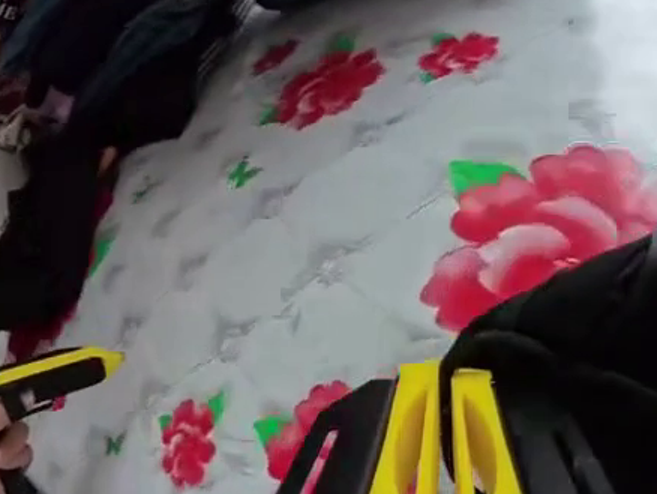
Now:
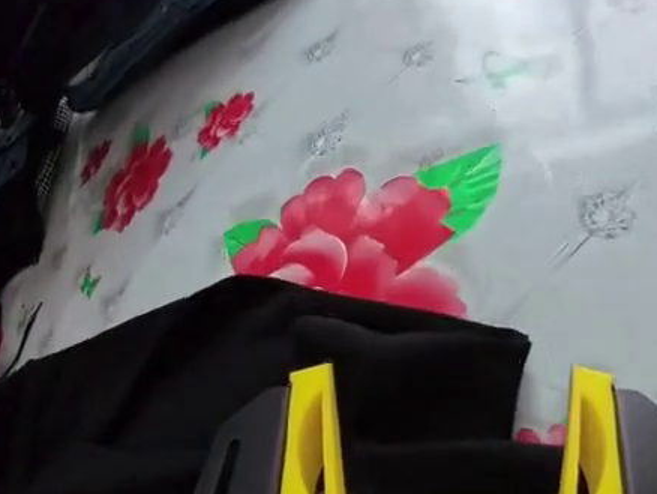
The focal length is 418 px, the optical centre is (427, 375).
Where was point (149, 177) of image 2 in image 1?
[348, 86]
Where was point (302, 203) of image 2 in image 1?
[560, 164]
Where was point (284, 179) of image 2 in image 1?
[530, 132]
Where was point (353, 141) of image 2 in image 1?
[614, 123]
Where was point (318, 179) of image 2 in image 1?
[583, 146]
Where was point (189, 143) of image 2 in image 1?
[408, 64]
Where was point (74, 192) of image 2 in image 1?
[241, 81]
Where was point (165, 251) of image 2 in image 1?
[360, 162]
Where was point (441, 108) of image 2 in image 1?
out of view
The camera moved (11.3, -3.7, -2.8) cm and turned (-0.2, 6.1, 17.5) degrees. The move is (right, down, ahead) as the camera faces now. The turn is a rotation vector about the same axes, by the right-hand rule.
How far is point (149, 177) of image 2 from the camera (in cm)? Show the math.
Match in image 1: (348, 86)
Lens distortion: too large to triangulate
Depth ≈ 40.9 cm
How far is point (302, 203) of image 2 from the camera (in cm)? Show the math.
Match in image 1: (560, 164)
Lens distortion: too large to triangulate
Depth ≈ 31.3 cm
